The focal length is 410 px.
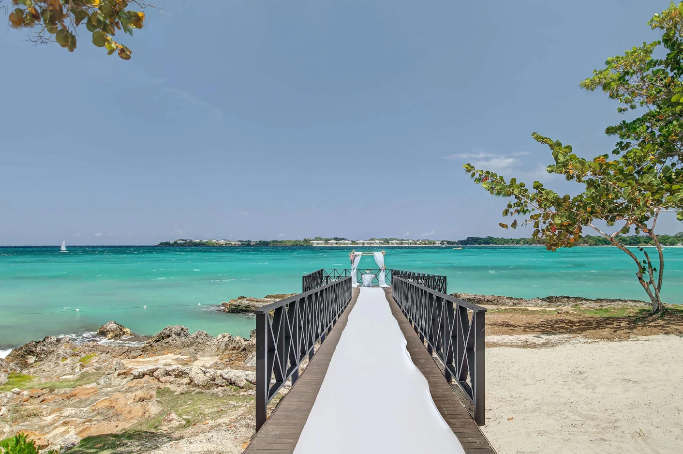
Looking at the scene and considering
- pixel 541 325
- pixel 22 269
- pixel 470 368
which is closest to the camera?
pixel 470 368

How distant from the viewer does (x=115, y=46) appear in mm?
3737

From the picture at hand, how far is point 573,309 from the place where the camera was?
17.5 metres

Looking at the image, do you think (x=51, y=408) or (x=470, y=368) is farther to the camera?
(x=51, y=408)

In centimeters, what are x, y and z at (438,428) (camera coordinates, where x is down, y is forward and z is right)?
(181, 353, 88)

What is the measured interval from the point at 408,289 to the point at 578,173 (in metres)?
6.19

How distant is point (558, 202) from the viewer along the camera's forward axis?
1192cm

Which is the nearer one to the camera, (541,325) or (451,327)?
(451,327)

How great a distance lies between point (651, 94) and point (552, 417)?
11.4 m

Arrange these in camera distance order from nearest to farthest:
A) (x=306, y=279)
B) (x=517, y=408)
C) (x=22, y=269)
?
(x=517, y=408) < (x=306, y=279) < (x=22, y=269)

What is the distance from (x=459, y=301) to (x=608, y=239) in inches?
360

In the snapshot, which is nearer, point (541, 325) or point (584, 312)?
point (541, 325)

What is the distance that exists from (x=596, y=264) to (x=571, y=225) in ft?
239

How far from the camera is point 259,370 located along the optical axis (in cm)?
441

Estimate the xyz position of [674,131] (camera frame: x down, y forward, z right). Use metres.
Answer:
(-2.61, 10.66, 9.27)

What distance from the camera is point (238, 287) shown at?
3589 centimetres

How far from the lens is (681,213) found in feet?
34.3

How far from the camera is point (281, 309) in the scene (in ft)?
17.2

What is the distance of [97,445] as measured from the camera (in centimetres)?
583

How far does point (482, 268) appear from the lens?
2456 inches

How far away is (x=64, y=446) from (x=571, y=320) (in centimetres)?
1431

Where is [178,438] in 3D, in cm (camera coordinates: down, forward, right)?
(289, 571, -217)

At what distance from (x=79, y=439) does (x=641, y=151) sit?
1386 centimetres
